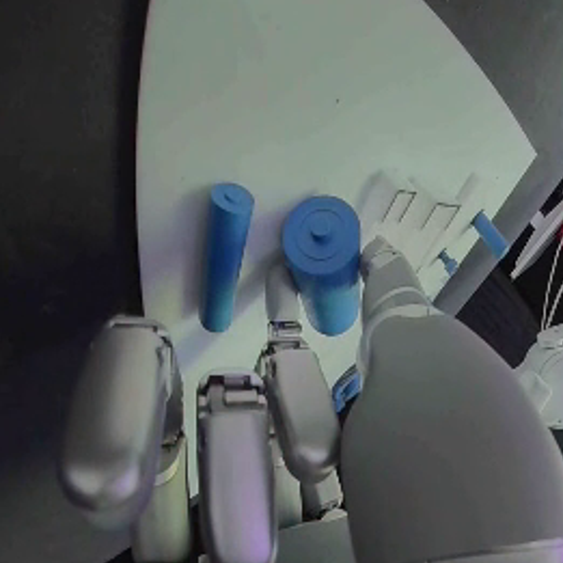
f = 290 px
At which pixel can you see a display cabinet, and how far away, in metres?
I can't see the display cabinet here.
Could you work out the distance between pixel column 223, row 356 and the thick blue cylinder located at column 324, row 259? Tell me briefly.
It comes to 0.081 m.
